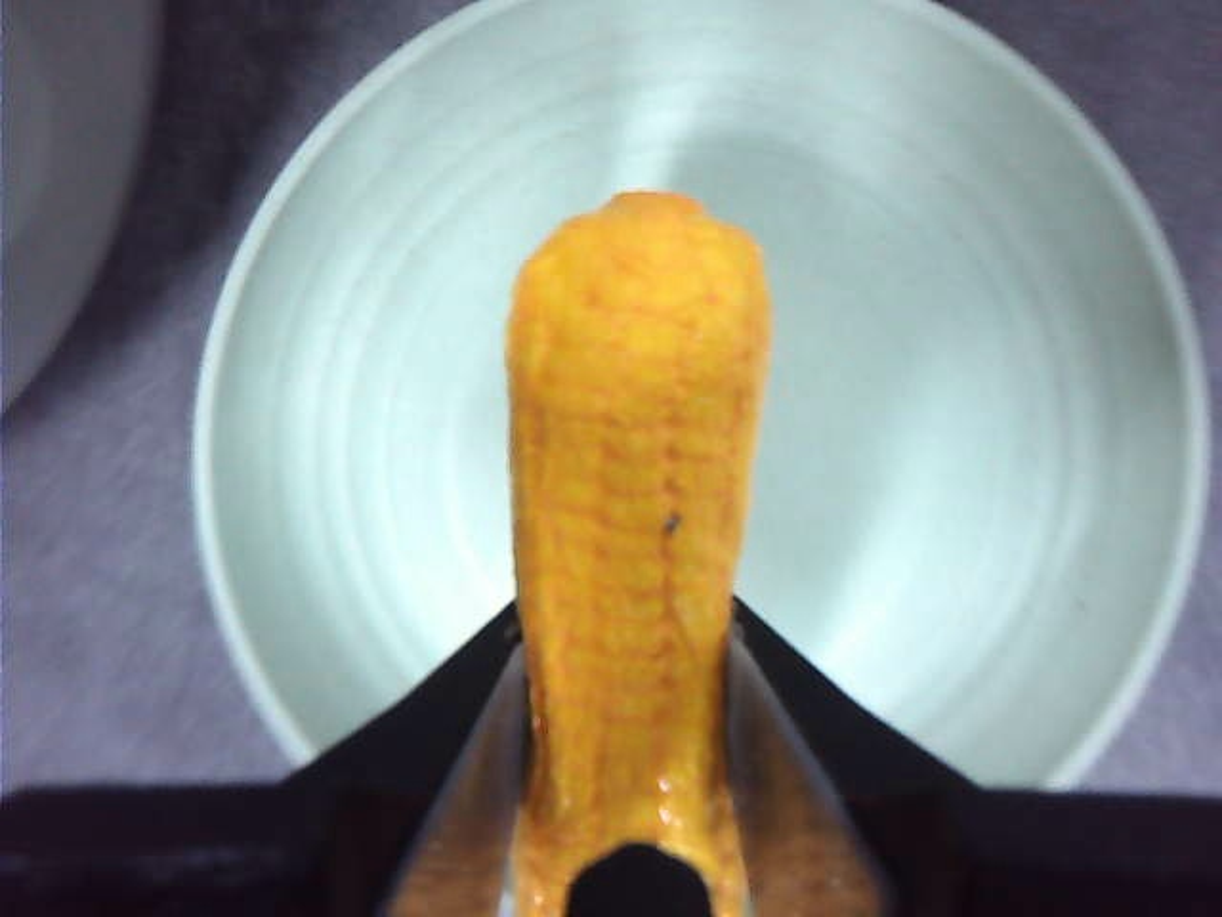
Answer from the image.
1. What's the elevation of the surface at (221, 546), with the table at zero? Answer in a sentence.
Its height is 26 mm.
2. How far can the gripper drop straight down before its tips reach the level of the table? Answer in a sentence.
The drop is 71 mm.
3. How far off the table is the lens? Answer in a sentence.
The camera is at 196 mm.
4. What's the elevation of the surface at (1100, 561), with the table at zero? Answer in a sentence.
Its height is 16 mm.
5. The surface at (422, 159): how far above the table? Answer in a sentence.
It's 16 mm up.
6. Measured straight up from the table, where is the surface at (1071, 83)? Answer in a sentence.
It's 0 mm up.
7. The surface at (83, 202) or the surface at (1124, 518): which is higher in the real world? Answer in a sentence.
The surface at (83, 202) is higher.
